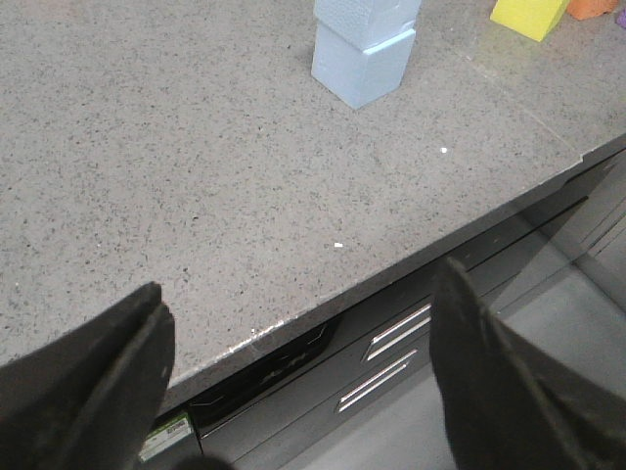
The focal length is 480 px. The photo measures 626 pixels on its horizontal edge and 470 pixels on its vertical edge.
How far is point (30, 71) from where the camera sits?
40.7cm

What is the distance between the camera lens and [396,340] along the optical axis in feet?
2.026

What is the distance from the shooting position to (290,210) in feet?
1.150

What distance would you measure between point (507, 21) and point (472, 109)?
160 millimetres

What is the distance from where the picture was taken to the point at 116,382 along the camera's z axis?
0.084 metres

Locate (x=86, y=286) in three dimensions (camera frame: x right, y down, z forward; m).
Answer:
(-0.140, 0.045, 0.299)

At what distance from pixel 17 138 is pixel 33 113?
0.094 ft

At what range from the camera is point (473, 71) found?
0.478 metres

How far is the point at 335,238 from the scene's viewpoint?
340mm

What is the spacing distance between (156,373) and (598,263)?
1.439m

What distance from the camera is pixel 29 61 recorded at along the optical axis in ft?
1.360

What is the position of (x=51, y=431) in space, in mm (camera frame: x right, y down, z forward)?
(-37, 31, 68)

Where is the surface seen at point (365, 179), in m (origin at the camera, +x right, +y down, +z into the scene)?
(0.041, -0.026, 0.377)

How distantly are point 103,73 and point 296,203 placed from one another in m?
0.211

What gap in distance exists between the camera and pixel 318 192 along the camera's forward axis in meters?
0.363

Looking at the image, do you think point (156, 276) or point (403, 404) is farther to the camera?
point (403, 404)

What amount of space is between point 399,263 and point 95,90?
286mm

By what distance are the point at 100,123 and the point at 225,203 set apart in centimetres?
12.5

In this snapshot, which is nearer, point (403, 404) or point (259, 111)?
point (259, 111)

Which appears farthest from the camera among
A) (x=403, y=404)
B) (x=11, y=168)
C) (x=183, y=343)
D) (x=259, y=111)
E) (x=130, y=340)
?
(x=403, y=404)

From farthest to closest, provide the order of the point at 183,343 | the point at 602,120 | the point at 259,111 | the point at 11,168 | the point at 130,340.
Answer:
the point at 602,120
the point at 259,111
the point at 11,168
the point at 183,343
the point at 130,340

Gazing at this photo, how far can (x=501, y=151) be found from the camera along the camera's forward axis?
0.413 meters

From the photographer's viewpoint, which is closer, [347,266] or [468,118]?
[347,266]
